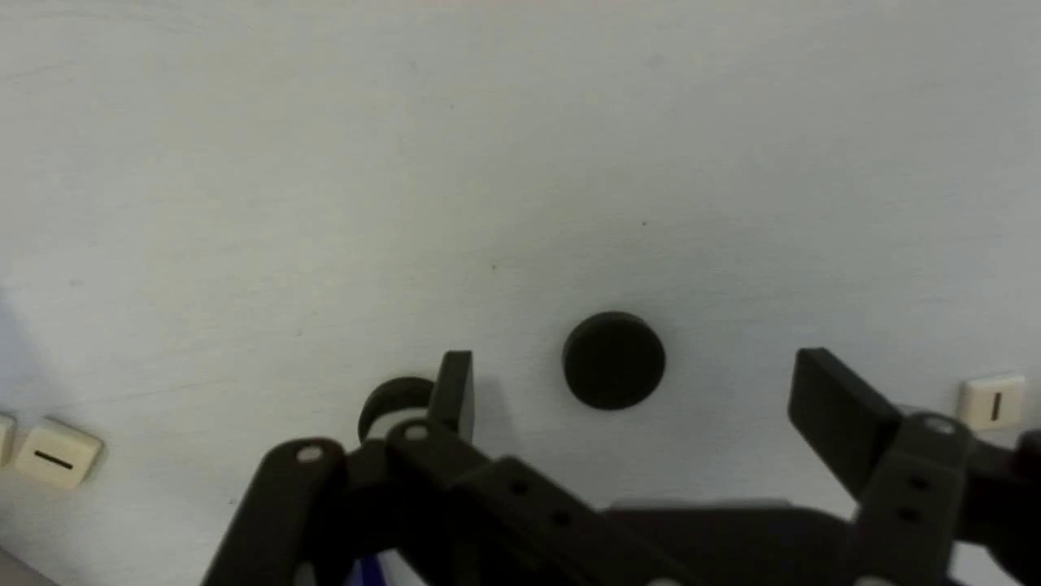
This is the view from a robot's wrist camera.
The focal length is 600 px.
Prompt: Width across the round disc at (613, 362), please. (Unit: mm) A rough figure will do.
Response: 31 mm

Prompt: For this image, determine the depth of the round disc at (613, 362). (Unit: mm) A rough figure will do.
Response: 180 mm

